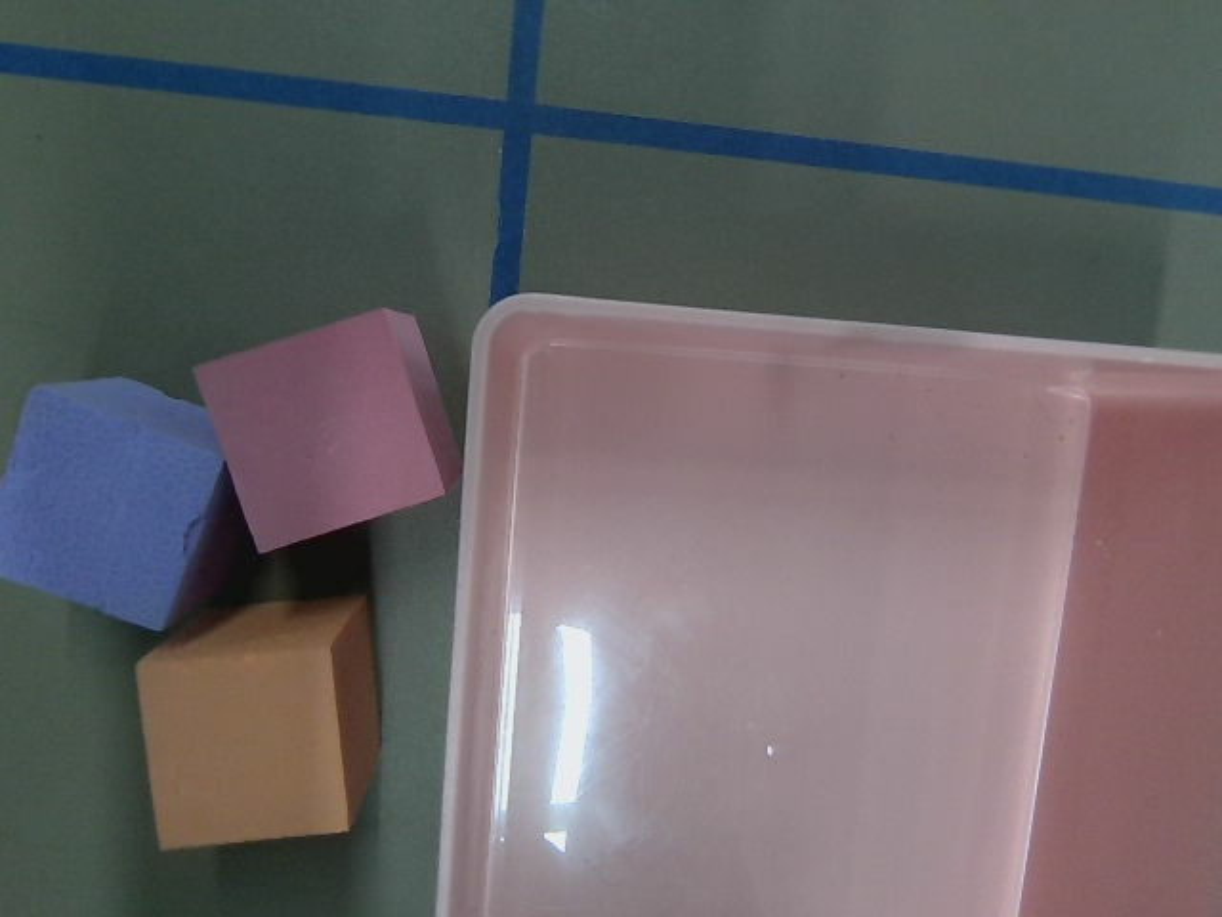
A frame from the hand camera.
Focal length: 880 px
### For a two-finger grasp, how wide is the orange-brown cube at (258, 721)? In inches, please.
about 3.1in

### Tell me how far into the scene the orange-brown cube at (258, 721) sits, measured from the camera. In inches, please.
about 10.8in

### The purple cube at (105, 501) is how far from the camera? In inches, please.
about 10.4in

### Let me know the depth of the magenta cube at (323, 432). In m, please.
about 0.263m

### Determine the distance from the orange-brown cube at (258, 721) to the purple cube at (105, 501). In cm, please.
about 8.1cm

